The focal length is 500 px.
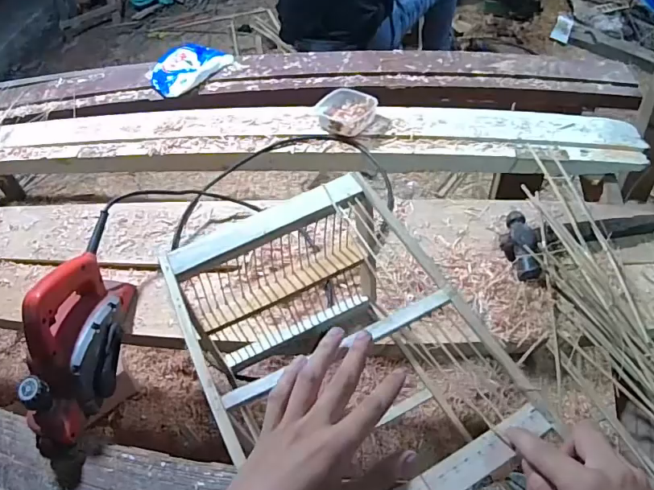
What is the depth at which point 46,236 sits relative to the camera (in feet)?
2.562

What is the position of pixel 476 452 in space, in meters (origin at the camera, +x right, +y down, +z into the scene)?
(0.103, 0.147, 0.316)

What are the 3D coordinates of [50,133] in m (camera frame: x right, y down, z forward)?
(-0.609, -0.235, 0.943)

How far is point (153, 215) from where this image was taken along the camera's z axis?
2.575 ft

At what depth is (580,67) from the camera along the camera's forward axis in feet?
3.014

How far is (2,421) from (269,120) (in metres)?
0.690

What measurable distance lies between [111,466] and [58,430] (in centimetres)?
8.0

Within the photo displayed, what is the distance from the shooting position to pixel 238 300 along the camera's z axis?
0.540 m

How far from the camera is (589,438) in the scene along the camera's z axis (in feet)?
0.884

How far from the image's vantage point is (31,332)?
51.2 cm

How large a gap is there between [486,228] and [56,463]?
0.687 meters

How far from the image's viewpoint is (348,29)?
1.447 m

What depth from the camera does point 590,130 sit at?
82.1cm

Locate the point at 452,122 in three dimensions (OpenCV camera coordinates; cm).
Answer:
(22.9, -22.3, 86.5)

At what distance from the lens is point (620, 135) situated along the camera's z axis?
80.2 centimetres
